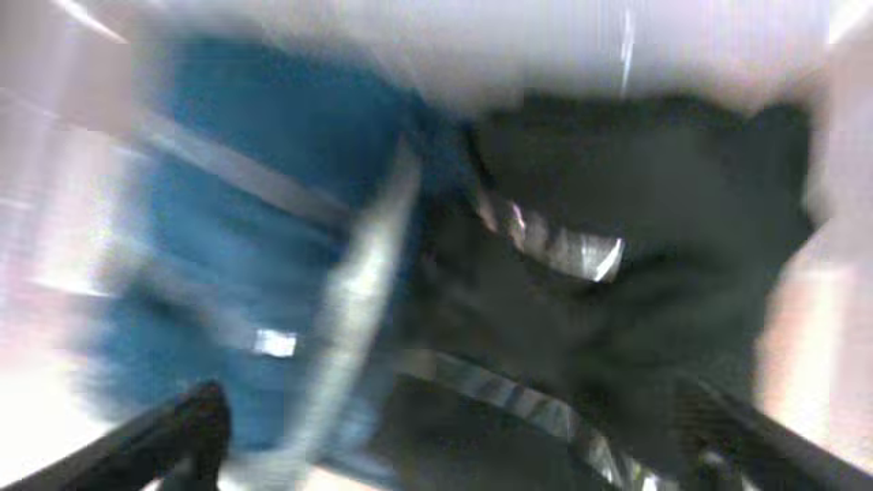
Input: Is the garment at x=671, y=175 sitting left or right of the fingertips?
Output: The answer is right.
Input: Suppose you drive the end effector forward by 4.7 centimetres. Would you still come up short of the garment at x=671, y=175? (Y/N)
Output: Y.
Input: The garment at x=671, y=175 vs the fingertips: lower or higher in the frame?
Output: In the frame, the garment at x=671, y=175 appears higher than the fingertips.
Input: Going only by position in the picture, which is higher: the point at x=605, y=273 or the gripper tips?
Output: In the picture, the point at x=605, y=273 appears higher than the gripper tips.
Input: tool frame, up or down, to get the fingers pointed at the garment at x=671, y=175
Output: Move the gripper up.
